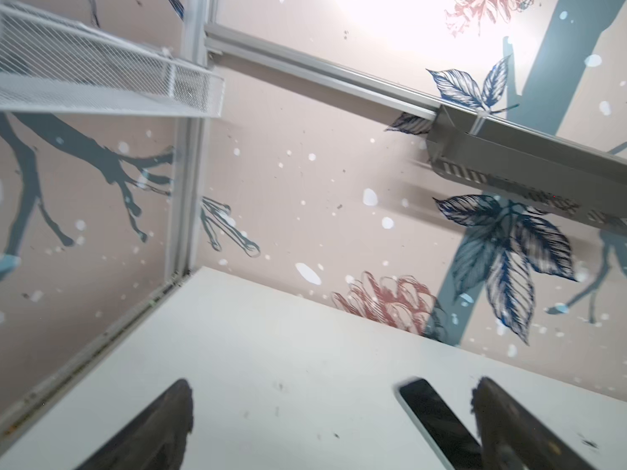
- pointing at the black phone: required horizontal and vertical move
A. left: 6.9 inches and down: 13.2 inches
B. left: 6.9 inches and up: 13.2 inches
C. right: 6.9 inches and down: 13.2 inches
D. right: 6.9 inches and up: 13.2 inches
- C.
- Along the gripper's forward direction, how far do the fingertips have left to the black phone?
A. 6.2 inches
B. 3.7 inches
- A.
